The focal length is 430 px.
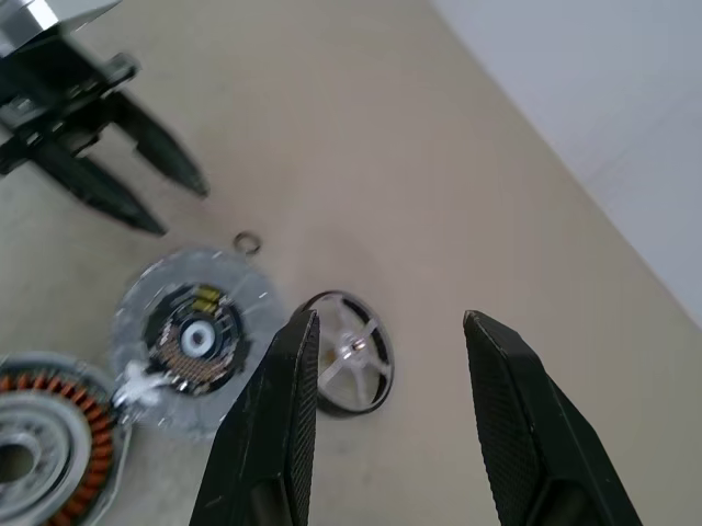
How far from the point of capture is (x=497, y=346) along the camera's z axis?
83mm

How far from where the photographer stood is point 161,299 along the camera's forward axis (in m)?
0.223

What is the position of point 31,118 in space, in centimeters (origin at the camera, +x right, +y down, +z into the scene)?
(-14.9, -6.7, 20.2)

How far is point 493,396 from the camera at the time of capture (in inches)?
3.17

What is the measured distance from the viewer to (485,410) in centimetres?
8.5

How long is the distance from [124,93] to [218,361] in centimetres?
16.2

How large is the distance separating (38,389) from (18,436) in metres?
0.022

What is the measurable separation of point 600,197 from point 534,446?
0.716 m

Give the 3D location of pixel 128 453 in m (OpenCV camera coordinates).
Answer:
(-0.108, 0.096, 0.211)

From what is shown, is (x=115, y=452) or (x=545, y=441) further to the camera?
(x=115, y=452)

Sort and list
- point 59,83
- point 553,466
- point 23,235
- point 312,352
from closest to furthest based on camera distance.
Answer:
point 553,466, point 312,352, point 59,83, point 23,235

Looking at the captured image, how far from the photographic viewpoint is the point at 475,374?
3.65 inches

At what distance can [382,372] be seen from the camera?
30.1 centimetres

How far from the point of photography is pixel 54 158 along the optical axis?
21.3 centimetres

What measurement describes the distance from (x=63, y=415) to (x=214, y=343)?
79 millimetres

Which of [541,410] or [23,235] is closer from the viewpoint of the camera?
[541,410]

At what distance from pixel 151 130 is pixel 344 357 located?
0.610 ft

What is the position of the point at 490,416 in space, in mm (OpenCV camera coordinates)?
(27, 30, 81)

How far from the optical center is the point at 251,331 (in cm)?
23.3

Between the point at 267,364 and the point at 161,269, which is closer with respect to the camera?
the point at 267,364

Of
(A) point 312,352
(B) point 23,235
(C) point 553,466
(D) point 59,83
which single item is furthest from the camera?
(B) point 23,235

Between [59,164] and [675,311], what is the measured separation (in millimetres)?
711

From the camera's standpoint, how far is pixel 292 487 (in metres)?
0.063
